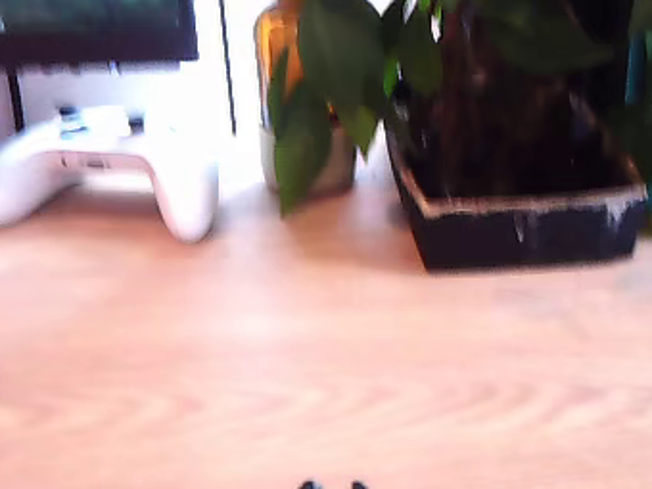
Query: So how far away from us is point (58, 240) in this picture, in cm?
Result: Approx. 52.9 centimetres.
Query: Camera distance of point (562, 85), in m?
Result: Approx. 0.501 metres.
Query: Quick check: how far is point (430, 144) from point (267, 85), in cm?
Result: Approx. 10.4 centimetres.
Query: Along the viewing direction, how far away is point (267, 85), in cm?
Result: Approx. 52.8 centimetres.
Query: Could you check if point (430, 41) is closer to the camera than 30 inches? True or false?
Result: True.
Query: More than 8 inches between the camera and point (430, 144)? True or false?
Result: True.
